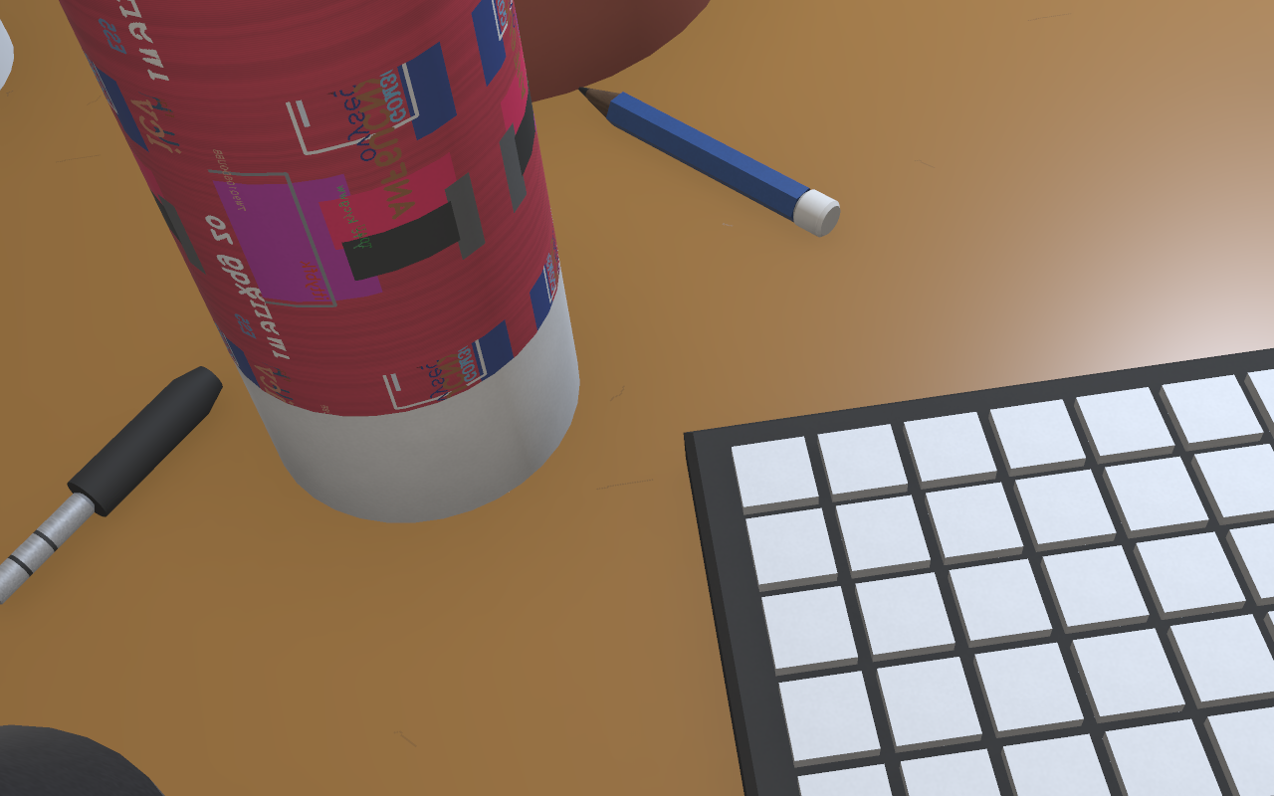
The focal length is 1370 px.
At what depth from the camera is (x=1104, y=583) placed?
0.885 feet

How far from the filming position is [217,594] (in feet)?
1.00

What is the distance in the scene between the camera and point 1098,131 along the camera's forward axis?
375 mm

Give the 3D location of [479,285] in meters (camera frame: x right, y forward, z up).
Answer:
(-0.031, 0.267, 0.022)

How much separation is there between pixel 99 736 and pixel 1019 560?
0.633ft

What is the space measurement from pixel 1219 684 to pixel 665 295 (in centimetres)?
16.0

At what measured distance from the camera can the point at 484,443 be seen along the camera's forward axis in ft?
0.98

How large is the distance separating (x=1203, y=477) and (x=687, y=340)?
12.3 centimetres

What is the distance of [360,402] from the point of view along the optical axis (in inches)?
10.96

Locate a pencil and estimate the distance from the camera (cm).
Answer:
(718, 161), 36.7 cm

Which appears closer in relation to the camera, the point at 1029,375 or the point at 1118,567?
the point at 1118,567

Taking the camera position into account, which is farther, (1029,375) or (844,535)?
(1029,375)

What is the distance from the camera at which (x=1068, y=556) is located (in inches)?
10.80

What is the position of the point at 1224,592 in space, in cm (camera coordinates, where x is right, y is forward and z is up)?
(11.4, 26.7, -3.8)

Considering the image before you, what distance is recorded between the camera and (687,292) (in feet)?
1.15

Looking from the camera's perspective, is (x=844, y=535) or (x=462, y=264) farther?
(x=844, y=535)

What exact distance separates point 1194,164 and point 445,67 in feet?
0.74

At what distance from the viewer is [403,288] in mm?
256
